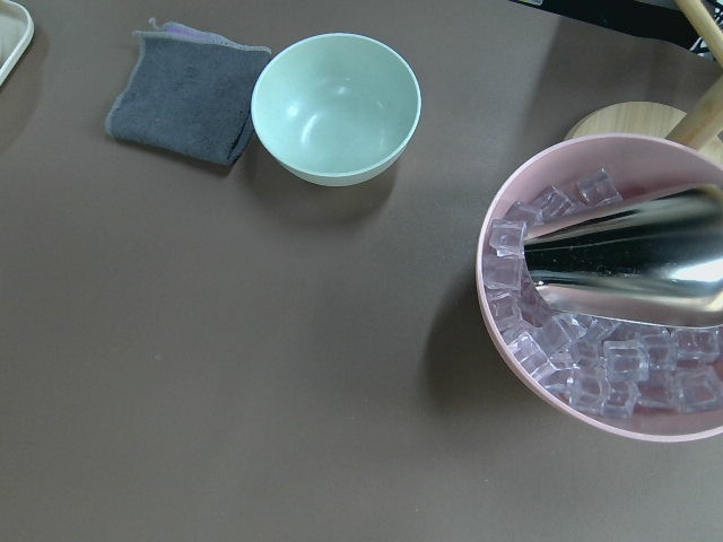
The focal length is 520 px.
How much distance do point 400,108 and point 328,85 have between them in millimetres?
72

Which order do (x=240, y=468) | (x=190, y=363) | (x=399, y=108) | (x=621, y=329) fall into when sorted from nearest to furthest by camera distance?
1. (x=621, y=329)
2. (x=240, y=468)
3. (x=190, y=363)
4. (x=399, y=108)

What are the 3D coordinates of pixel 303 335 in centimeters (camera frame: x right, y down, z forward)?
(-4.7, 5.2, 41.1)

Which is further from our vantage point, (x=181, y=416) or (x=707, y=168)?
(x=181, y=416)

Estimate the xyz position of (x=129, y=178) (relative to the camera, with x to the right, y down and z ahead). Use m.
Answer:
(-0.205, -0.080, 0.460)

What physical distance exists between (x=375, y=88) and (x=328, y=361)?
0.779ft

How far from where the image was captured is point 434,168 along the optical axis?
1.495ft

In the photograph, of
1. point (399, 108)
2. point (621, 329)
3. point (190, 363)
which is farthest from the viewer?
point (399, 108)

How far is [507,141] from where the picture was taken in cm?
46.3

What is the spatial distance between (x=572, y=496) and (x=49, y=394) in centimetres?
39.6

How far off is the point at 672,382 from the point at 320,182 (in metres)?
0.286

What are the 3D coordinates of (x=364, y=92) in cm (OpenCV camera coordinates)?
(0.1, -15.6, 46.0)

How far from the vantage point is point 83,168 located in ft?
1.522

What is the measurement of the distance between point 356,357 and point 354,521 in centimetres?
11.5

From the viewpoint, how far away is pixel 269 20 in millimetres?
512

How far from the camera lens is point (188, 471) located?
38.1cm

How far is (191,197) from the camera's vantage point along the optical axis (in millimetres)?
452

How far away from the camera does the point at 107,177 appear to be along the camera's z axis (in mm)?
461

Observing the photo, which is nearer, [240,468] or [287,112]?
[240,468]

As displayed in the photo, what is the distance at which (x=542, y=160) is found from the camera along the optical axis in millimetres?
354

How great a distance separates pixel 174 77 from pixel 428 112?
23.7 cm

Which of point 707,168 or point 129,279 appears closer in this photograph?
point 707,168

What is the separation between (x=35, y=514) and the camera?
373mm
